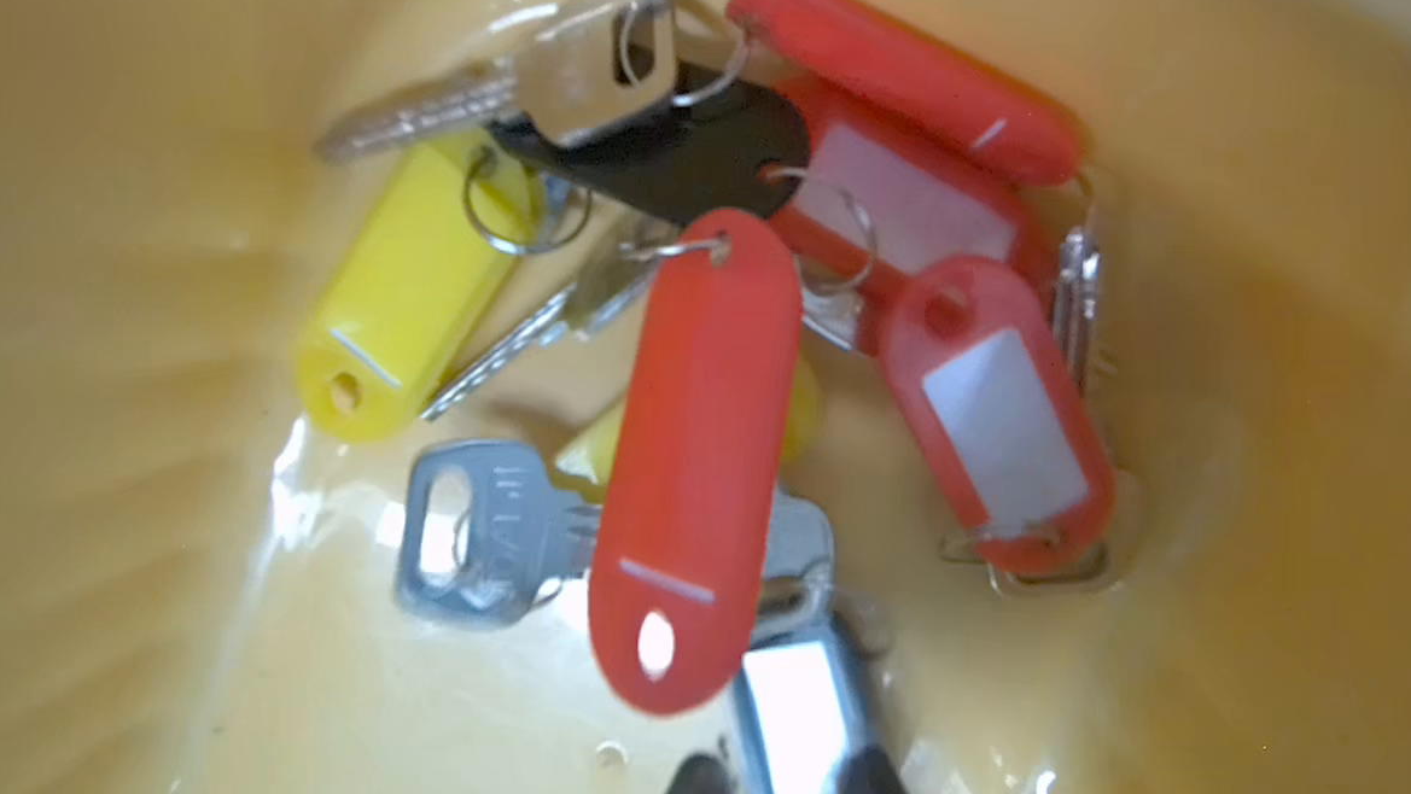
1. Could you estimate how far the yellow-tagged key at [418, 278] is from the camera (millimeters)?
120 mm
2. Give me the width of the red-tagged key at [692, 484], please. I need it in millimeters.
18 mm
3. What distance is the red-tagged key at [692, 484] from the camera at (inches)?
3 in
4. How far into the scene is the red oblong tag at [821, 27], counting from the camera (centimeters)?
10 cm
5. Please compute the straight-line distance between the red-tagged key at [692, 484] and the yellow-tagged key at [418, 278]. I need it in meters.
0.06 m
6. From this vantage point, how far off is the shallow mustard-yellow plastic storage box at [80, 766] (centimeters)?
12 cm
